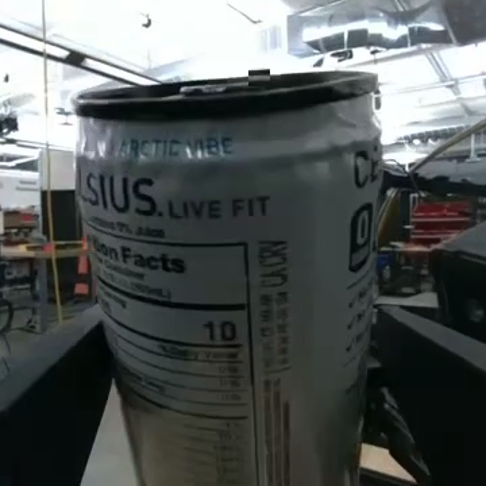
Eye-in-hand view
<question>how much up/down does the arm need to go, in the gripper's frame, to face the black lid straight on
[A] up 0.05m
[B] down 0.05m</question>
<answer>[A]</answer>
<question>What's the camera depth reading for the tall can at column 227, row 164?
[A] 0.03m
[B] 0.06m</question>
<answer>[B]</answer>
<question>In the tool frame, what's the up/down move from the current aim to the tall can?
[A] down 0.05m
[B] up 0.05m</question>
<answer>[B]</answer>
